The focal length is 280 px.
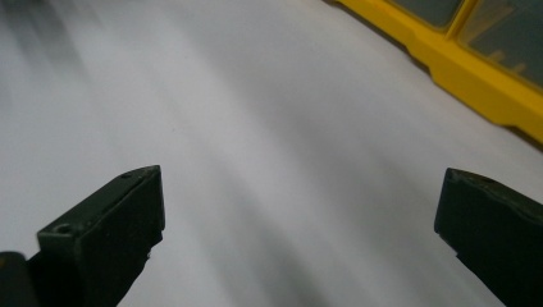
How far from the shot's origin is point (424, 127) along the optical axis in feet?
0.61

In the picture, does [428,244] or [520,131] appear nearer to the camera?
[428,244]

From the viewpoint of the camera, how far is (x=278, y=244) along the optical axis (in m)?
0.15

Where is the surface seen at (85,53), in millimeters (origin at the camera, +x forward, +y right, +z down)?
(244, -164, -89)

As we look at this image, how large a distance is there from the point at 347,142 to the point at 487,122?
96 millimetres

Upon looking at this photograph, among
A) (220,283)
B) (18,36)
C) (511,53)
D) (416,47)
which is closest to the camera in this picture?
(220,283)

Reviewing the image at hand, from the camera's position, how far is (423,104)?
19.6 cm

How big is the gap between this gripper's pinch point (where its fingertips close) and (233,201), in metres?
0.07

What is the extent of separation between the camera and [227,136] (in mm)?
191

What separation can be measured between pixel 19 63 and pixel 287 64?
0.763 feet

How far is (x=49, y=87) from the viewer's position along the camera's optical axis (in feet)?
0.74

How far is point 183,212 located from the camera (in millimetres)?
164

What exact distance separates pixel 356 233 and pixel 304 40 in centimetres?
16.5

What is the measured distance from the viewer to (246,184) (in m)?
0.17

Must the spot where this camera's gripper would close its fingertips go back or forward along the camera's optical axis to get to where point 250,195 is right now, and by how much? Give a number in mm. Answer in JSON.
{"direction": "forward", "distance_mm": 56}

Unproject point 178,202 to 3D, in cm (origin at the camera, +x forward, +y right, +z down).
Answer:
(16.8, -5.6, 3.0)

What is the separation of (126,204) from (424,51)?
213 mm

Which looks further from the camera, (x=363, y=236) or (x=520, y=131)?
(x=520, y=131)

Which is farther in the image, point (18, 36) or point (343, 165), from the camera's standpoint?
point (18, 36)

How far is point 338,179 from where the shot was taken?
17.0cm

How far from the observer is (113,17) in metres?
0.27

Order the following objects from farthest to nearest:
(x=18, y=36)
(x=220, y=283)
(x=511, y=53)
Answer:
(x=18, y=36), (x=511, y=53), (x=220, y=283)

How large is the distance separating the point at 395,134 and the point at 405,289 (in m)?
0.09

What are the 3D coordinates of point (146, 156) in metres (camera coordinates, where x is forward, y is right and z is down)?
(0.186, -0.083, 0.002)

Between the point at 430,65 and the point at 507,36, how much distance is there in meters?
0.04

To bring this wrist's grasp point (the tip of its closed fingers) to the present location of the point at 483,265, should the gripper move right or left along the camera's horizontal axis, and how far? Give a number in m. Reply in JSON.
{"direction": "right", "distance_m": 0.049}

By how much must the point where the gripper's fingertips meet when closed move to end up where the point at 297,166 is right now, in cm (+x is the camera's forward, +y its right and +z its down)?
(6.4, 0.8, 0.2)
